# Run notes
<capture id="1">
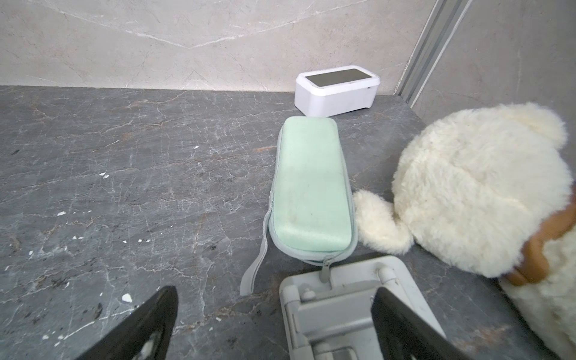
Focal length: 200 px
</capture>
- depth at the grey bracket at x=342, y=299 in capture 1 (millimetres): 140
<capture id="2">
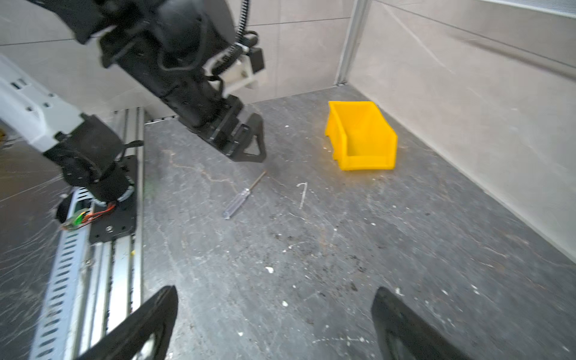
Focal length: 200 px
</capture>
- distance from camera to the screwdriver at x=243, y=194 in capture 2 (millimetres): 423
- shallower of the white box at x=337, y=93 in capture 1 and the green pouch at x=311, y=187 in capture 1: green pouch
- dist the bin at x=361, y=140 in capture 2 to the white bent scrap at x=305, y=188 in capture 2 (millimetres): 228
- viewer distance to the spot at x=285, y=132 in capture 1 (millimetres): 242
